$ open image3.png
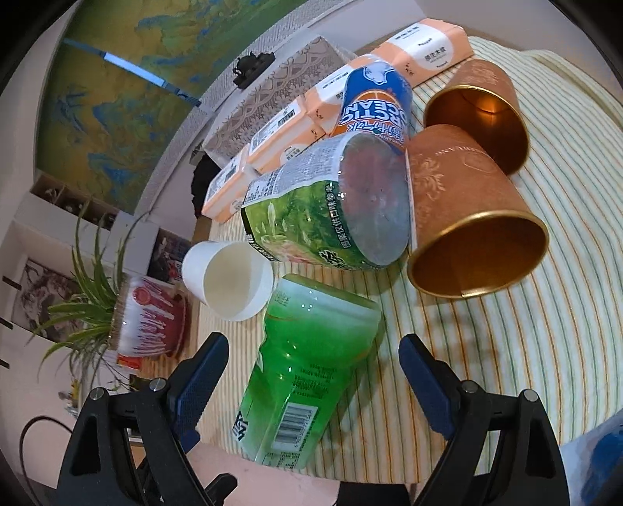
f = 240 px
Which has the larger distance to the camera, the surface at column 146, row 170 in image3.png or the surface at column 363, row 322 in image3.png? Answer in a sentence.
Between the surface at column 146, row 170 in image3.png and the surface at column 363, row 322 in image3.png, the more distant from the lens is the surface at column 146, row 170 in image3.png.

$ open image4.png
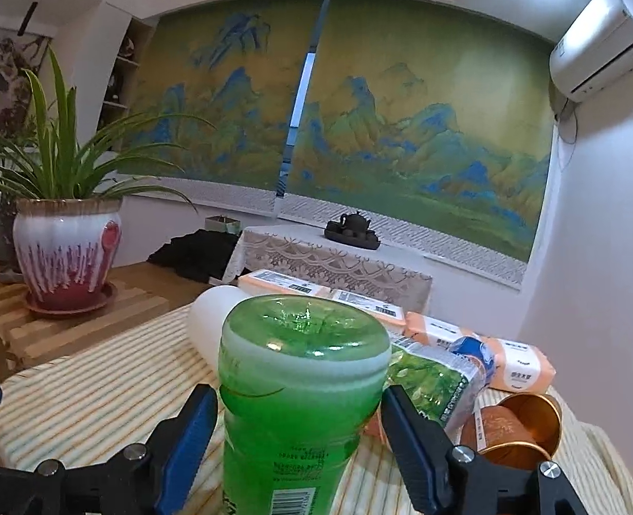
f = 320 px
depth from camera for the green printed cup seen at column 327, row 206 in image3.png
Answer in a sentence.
The depth of the green printed cup seen at column 327, row 206 in image3.png is 108 millimeters.

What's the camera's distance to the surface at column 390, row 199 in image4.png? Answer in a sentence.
From where the picture was taken, the surface at column 390, row 199 in image4.png is about 1706 millimeters away.

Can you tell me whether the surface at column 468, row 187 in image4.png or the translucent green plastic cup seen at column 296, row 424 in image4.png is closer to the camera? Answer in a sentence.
Depth-wise, of the surface at column 468, row 187 in image4.png and the translucent green plastic cup seen at column 296, row 424 in image4.png, the nearer is the translucent green plastic cup seen at column 296, row 424 in image4.png.

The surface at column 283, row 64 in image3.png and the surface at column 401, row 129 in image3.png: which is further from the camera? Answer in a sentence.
Measured from the camera, the farther of the surface at column 283, row 64 in image3.png and the surface at column 401, row 129 in image3.png is the surface at column 283, row 64 in image3.png.

